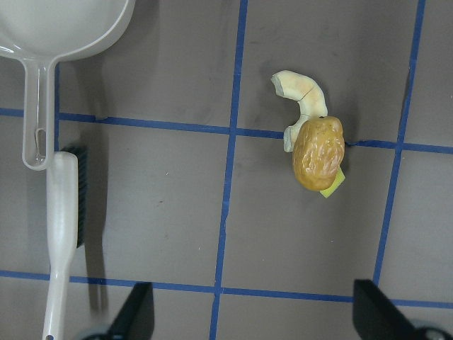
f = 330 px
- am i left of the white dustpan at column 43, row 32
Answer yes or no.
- no
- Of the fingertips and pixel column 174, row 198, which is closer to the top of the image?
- Pixel column 174, row 198 is closer to the top edge than the fingertips.
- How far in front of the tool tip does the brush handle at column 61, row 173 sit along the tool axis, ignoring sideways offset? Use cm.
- About 24.1 cm along the axis.
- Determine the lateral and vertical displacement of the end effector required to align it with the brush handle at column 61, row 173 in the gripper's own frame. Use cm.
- Move the gripper 21.6 cm left and 2.9 cm up.
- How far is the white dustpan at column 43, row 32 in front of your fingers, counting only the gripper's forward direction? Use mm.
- Still 286 mm.
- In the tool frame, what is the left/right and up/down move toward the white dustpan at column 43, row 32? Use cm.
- You'd move 25.4 cm left and 21.0 cm up.
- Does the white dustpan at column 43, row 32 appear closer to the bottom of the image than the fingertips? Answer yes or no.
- No.
